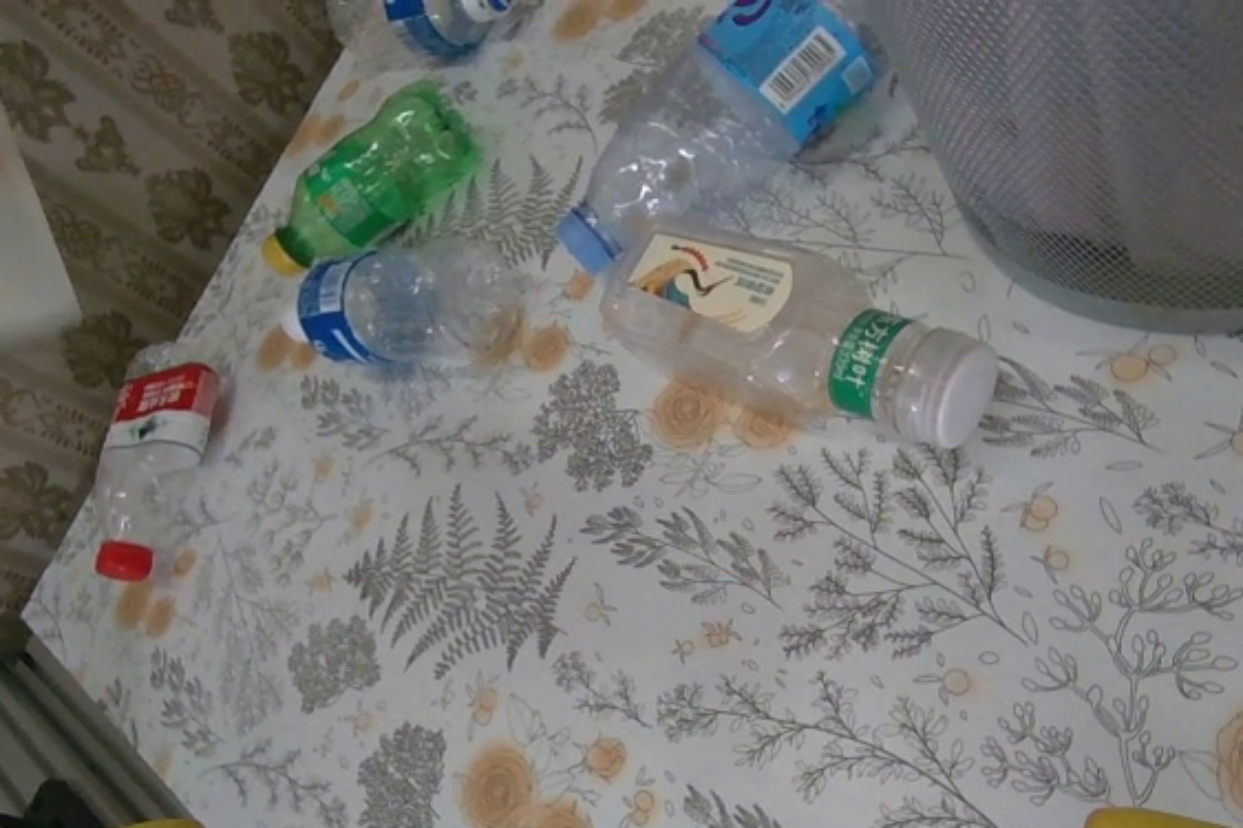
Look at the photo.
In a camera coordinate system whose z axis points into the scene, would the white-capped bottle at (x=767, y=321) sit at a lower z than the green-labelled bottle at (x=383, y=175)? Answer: yes
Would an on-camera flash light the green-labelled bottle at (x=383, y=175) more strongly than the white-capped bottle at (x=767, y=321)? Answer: no
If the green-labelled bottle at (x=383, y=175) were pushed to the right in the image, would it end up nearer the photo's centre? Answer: yes
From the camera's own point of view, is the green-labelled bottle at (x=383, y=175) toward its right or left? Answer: left
